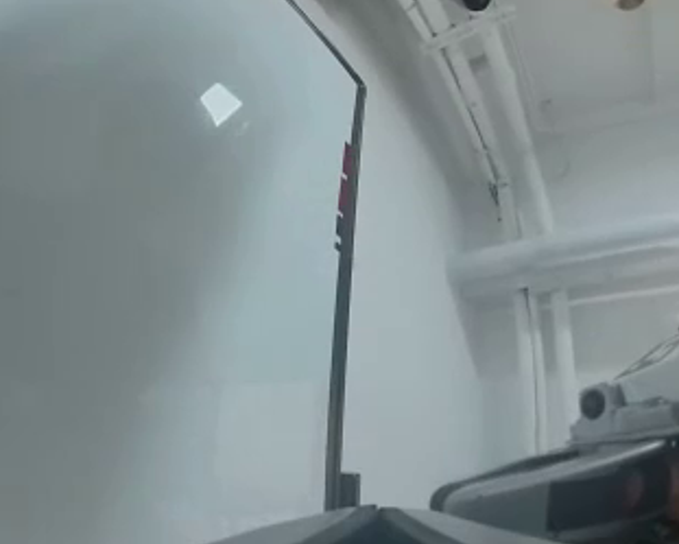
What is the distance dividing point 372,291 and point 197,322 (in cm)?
87.3

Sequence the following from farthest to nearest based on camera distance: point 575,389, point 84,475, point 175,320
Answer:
point 575,389 > point 175,320 > point 84,475

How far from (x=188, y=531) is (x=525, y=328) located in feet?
6.01

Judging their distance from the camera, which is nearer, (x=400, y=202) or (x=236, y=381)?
(x=236, y=381)

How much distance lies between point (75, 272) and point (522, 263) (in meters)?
1.73

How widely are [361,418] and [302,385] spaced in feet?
2.23

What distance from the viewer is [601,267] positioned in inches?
53.54

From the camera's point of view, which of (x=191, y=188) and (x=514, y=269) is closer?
(x=191, y=188)

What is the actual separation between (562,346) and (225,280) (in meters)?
1.78

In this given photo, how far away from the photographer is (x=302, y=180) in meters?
0.36

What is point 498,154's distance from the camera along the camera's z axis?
6.188 feet

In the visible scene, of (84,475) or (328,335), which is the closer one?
(84,475)

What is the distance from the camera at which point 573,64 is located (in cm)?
180.8

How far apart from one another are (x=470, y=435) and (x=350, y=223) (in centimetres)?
160.5

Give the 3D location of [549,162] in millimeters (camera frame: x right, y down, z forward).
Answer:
(1376, -796, 1984)

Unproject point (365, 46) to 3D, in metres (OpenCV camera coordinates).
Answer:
(0.102, -1.094, 1.506)

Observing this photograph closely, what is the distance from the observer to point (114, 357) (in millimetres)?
175

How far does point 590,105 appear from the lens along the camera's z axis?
1997mm

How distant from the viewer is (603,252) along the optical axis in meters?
1.29

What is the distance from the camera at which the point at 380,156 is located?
136.0cm

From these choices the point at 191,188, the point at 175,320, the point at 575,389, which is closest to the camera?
the point at 175,320

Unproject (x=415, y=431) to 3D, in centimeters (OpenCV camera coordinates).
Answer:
(28.0, 58.8, 109.9)

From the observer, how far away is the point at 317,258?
0.35 metres
